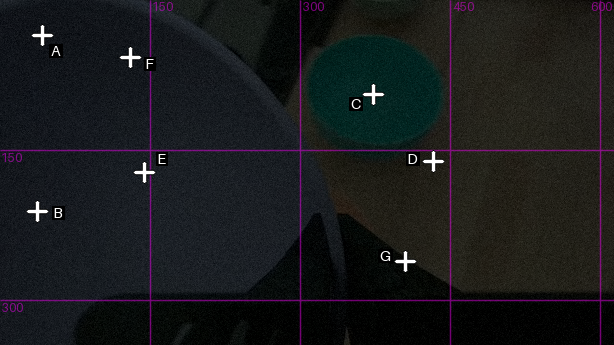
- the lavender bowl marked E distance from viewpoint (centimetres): 13.8
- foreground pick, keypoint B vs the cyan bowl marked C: keypoint B
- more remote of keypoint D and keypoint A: keypoint D
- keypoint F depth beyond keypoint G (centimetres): 3.6
